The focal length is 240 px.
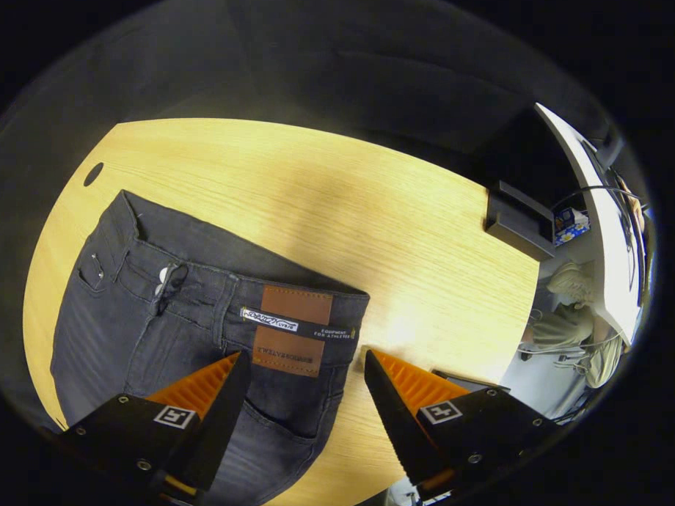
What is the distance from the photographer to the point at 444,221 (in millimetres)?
187

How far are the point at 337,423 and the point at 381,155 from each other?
10.48 inches

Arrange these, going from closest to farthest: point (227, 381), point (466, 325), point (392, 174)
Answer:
point (227, 381)
point (466, 325)
point (392, 174)

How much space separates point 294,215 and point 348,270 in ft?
0.221

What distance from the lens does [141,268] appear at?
14.9cm

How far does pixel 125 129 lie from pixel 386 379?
0.587 meters

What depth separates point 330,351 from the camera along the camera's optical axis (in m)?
0.132

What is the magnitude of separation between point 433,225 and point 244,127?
0.239 meters

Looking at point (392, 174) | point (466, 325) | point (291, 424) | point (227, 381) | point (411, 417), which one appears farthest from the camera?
point (392, 174)

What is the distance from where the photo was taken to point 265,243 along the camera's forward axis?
177 mm

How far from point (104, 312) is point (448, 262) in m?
0.318

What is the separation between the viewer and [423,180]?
20.2cm

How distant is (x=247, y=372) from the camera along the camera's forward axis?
0.128 meters

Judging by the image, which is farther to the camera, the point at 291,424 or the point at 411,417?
the point at 291,424

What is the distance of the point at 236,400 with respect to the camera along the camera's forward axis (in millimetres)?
101

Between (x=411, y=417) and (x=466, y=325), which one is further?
(x=466, y=325)

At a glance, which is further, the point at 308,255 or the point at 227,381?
the point at 308,255

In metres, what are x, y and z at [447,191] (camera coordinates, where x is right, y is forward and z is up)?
(0.105, 0.198, 0.064)

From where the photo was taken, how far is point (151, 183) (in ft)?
0.662

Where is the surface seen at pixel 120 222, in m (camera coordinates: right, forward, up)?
(-0.230, 0.171, 0.041)

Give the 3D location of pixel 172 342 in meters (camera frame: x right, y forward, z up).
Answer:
(-0.119, 0.131, -0.076)

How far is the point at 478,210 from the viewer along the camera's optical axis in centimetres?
19.2

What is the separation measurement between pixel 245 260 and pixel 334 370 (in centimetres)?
10.9
